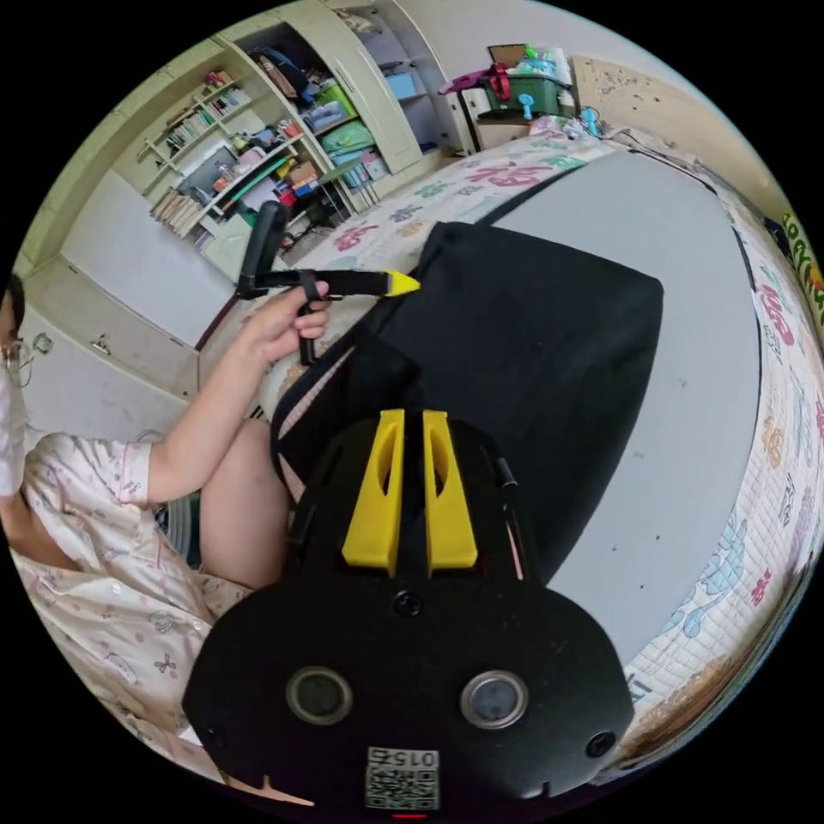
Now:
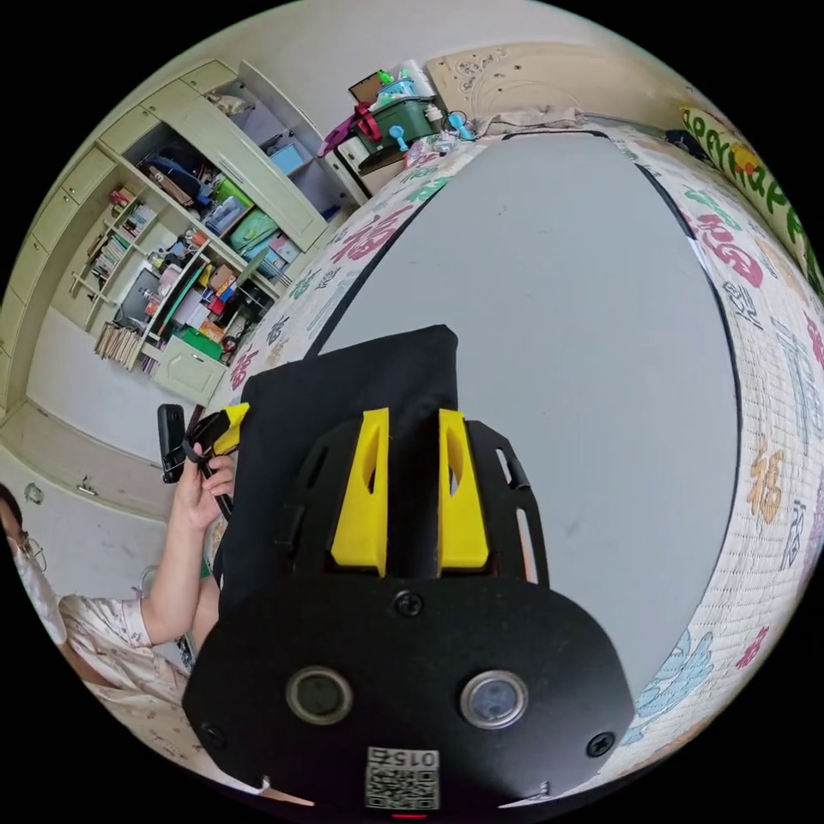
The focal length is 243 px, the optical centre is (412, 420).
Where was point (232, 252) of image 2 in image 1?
[322, 152]
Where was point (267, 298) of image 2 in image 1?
[342, 205]
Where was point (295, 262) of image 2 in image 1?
[382, 180]
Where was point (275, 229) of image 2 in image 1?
[370, 144]
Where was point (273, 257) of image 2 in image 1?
[360, 169]
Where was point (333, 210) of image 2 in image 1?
[430, 146]
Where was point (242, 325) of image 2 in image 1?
[306, 226]
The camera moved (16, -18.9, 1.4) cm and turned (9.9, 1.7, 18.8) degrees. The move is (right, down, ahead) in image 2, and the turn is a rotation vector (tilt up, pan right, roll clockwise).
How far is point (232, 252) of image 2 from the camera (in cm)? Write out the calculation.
Match in image 1: (322, 152)
Lens distortion: too large to triangulate
Depth by eye ≈ 164.6 cm
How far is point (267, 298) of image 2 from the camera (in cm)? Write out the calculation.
Match in image 1: (342, 205)
Lens distortion: too large to triangulate
Depth by eye ≈ 209.6 cm
